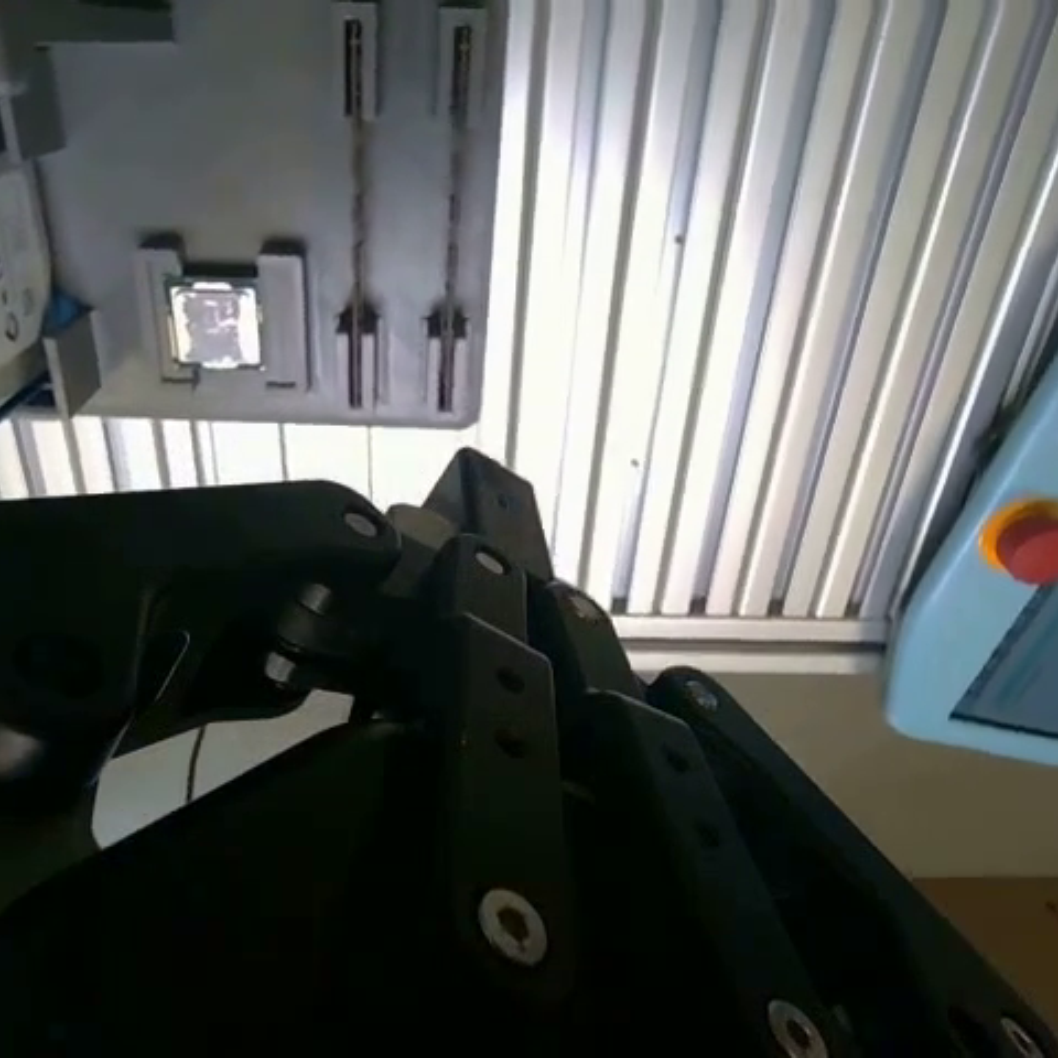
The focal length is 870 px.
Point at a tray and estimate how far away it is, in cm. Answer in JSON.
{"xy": [166, 153], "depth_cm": 31.9}
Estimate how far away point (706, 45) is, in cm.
31.0
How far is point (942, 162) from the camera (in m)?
0.330
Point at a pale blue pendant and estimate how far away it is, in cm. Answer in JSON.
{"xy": [1050, 640], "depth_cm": 40.7}
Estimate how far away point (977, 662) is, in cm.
41.2
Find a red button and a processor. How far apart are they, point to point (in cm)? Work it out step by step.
Red button: pixel (1032, 541), depth ≈ 35.7 cm
Processor: pixel (214, 327), depth ≈ 34.1 cm
Difference across the image ≈ 34.3 cm
Depth difference = 35.7 - 34.1 = 1.6 cm
Distance = √(difference across the image² + depth difference²) = √(34.3² + 1.6²) = 34.3 cm
